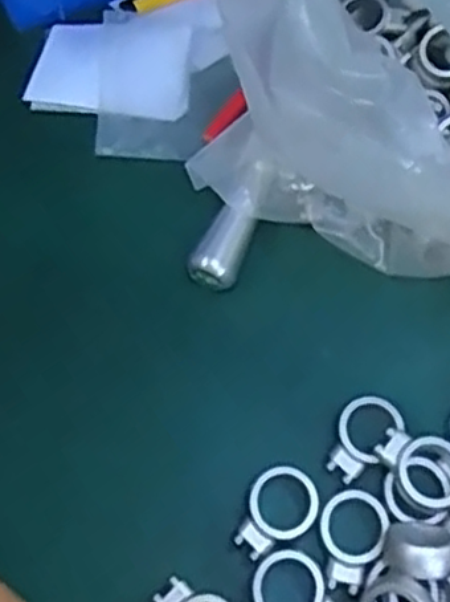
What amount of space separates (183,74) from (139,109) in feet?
0.095

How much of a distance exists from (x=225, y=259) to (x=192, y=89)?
0.100m

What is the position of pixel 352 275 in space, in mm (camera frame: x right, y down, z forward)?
(56, -12, 379)

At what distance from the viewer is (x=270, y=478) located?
0.341 meters

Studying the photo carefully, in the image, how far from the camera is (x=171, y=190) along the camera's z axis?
1.297ft

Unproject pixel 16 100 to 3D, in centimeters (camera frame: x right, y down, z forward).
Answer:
(-10.3, -9.9, 42.0)

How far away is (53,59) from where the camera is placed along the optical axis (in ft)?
1.380

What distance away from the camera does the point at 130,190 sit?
0.399 m

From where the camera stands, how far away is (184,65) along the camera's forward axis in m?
0.421

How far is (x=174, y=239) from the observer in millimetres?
385

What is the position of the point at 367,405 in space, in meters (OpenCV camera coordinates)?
(0.056, 0.040, 0.348)

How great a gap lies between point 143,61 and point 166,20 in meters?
0.027

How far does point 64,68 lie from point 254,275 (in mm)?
144

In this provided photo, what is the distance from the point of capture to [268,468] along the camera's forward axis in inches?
13.59

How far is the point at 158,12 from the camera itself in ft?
1.419

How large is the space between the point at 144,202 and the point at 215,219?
3.8 cm

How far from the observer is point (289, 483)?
0.340 meters
